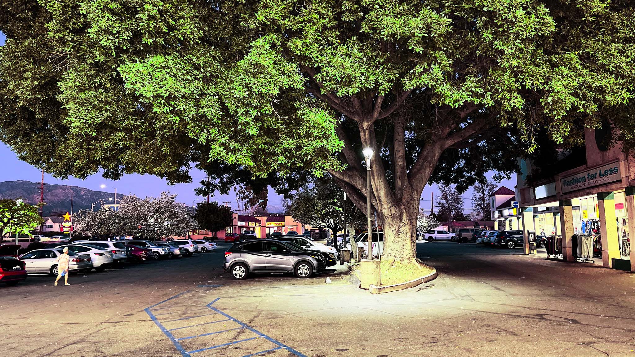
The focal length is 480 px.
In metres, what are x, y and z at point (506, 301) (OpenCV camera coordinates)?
(4.52, 2.96, 11.46)

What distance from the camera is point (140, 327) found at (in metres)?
9.19

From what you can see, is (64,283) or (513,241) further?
(513,241)

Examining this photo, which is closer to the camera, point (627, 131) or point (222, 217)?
point (627, 131)

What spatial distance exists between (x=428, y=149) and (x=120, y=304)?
11544 millimetres

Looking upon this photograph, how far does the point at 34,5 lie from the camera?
45.4ft

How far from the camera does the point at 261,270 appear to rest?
750 inches

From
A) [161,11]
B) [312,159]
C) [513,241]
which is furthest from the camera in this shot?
[513,241]

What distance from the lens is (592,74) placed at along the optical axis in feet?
38.3

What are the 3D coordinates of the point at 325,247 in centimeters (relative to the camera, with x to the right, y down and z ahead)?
(51, 432, 2998)

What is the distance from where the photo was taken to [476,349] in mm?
7008

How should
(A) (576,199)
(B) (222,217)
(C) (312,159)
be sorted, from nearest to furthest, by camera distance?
(C) (312,159) → (A) (576,199) → (B) (222,217)

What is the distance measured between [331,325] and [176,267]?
64.4ft

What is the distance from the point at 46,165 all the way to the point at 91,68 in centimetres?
644

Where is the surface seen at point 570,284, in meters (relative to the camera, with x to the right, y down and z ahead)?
(7.77, 3.26, 14.74)

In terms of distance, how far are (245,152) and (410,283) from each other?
20.9ft

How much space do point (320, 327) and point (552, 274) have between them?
496 inches

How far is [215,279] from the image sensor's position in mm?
19203

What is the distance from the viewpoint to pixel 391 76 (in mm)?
12375

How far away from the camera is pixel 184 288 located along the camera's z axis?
15.9 m

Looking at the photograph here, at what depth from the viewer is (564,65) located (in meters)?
12.1

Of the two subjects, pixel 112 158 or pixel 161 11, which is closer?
pixel 161 11

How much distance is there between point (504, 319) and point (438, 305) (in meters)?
2.27
